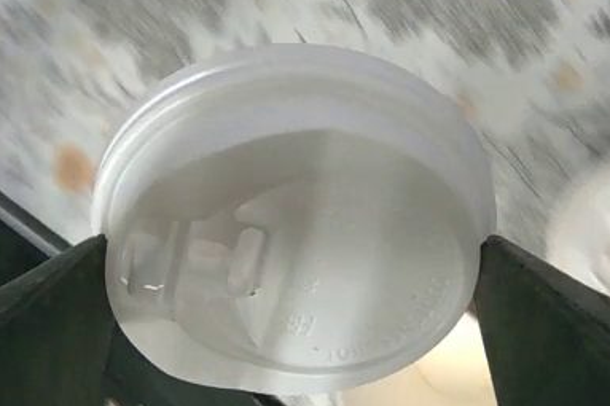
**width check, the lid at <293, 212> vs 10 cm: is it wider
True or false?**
false

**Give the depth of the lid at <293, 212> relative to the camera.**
Roughly 13.2 cm.

